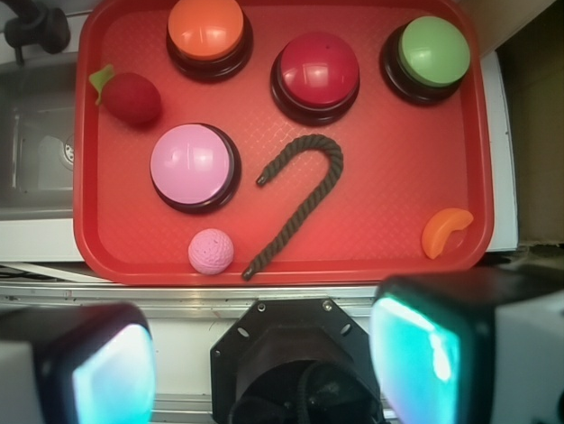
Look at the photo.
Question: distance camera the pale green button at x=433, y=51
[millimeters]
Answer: 276

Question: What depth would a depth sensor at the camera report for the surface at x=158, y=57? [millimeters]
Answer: 291

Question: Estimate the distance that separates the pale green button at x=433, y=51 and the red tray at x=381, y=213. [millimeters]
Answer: 160

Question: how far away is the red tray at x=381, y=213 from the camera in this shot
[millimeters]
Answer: 299

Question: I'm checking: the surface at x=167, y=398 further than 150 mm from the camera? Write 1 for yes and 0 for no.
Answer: 1

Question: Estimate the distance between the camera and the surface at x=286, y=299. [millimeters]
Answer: 270

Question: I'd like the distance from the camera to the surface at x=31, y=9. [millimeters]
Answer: 244

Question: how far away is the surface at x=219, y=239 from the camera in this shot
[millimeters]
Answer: 261

